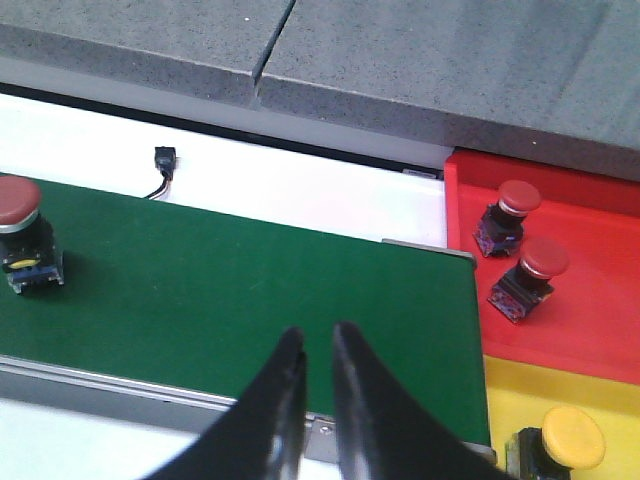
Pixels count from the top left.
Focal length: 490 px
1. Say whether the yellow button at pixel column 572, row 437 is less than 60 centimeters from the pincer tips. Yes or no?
yes
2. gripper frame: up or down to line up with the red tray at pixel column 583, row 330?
down
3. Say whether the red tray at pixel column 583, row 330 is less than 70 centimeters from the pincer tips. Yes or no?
yes
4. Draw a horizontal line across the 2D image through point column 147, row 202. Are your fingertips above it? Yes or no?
no
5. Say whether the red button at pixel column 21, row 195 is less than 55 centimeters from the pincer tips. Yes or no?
yes
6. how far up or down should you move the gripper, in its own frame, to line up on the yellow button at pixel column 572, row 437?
down by 15.2 centimeters
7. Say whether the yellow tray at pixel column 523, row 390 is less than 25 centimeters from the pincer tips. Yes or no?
no
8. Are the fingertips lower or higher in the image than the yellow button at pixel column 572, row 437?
higher
